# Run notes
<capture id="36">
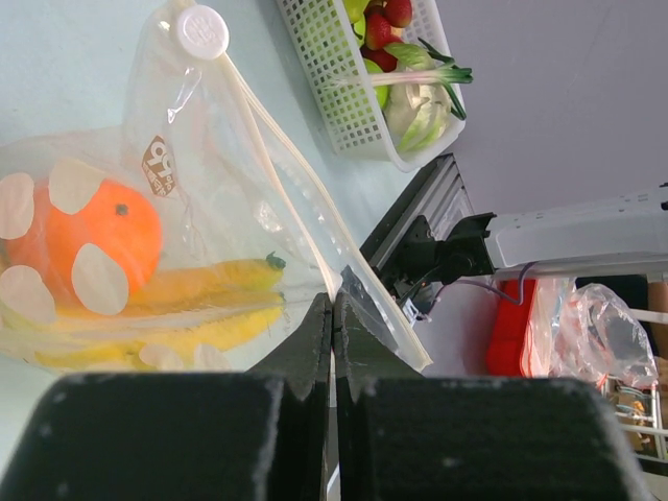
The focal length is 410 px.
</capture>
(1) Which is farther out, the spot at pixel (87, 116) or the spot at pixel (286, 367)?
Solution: spot at pixel (87, 116)
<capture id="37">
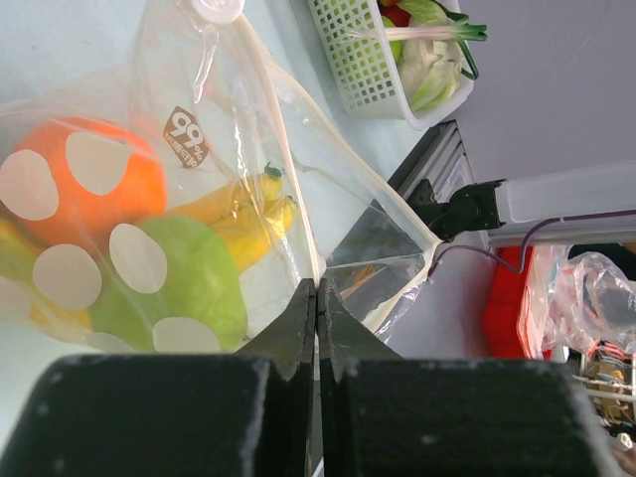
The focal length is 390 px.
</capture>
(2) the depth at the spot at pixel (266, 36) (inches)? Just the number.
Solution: 16.5
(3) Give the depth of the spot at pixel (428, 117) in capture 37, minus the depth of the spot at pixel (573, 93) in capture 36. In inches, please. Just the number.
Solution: -7.4
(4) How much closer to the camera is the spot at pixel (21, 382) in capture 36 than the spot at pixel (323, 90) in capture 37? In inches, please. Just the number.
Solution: 8.6
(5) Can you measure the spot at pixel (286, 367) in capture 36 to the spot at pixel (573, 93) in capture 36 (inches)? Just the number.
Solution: 29.8
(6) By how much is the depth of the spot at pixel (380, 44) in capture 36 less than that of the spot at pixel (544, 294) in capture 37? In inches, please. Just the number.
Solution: 14.2
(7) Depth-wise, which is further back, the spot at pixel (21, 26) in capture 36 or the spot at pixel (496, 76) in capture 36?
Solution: spot at pixel (496, 76) in capture 36
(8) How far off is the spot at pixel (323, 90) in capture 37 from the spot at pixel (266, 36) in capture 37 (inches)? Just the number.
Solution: 3.8
